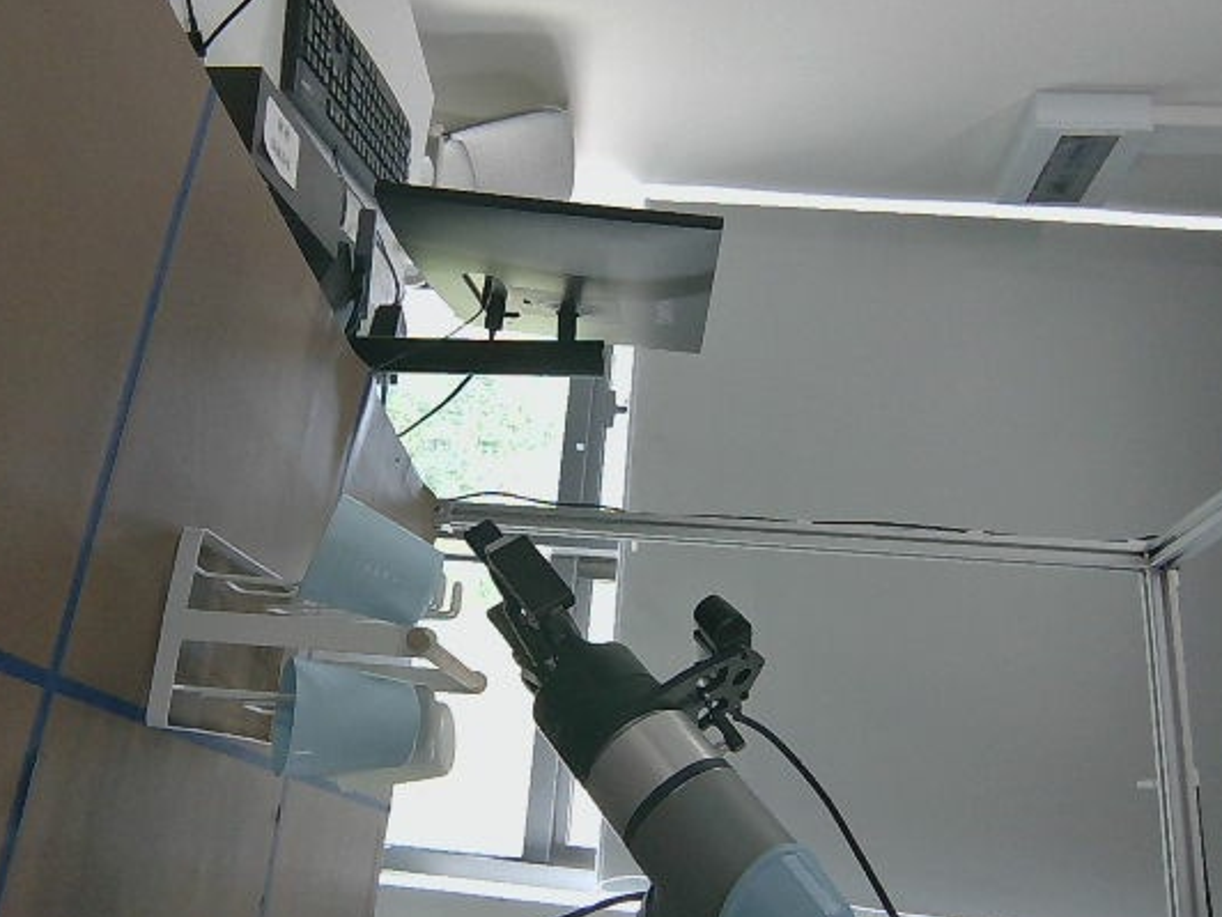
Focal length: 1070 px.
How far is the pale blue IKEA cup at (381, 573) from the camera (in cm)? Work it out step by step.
True span ≈ 8.7 cm
Edges: (320, 545), (439, 599)
Apparent span = √((439 - 320)² + (599 - 545)²) = 131 px
Distance from the camera = focal length · true span / apparent span = 1070 · 8.7 / 131 = 71.1 cm
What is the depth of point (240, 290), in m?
0.769
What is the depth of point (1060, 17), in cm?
212.3
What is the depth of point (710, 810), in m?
0.497
